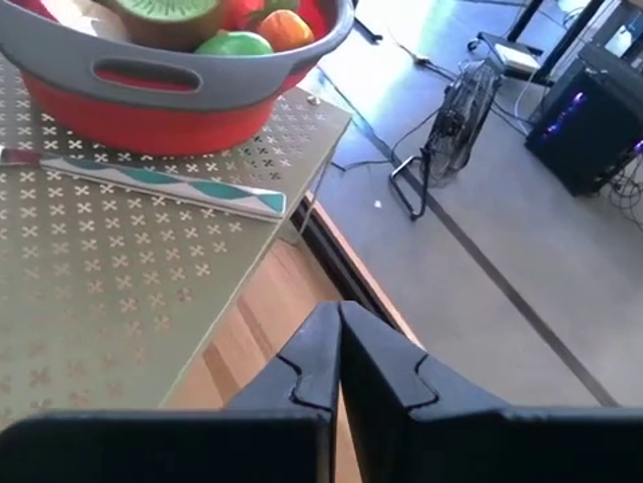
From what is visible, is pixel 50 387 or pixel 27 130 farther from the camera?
pixel 27 130

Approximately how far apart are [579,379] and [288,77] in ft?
6.08

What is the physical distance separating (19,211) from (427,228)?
5.937 ft

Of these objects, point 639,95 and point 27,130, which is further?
point 639,95

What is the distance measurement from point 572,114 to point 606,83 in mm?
209

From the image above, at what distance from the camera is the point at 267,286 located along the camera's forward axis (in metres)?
0.39

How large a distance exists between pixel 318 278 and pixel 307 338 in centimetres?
33.2

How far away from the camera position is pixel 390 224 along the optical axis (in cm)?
182.7

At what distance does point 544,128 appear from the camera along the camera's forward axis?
8.565 feet

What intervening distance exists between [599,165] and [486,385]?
1587 millimetres

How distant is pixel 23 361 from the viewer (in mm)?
148

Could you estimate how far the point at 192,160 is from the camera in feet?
0.78

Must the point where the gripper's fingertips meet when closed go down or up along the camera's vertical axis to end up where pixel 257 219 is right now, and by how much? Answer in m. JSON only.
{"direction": "up", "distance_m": 0.030}

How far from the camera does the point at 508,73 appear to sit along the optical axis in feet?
10.00

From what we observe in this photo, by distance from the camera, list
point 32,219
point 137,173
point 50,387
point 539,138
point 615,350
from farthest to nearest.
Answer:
point 539,138 → point 615,350 → point 137,173 → point 32,219 → point 50,387

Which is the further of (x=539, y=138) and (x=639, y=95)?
(x=539, y=138)

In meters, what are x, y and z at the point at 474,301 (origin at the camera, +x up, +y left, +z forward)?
(-0.232, -0.594, 1.715)

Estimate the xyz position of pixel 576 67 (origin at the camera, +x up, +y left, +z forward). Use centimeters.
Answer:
(97.1, -142.4, 247.1)

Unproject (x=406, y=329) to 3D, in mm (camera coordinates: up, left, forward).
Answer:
(-79, -76, 395)

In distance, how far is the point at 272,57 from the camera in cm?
17.1

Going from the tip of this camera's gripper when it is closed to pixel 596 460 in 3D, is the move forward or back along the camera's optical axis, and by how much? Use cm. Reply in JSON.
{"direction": "back", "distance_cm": 7.3}

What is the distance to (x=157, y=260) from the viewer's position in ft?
0.63

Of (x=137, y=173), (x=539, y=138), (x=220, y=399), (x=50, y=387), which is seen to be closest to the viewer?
(x=50, y=387)

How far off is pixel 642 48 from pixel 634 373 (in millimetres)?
2036

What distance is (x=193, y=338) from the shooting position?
173mm

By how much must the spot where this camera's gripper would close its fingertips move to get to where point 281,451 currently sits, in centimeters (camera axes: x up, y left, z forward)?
(0.2, 0.9, -7.5)

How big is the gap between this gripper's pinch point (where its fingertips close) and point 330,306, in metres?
0.01
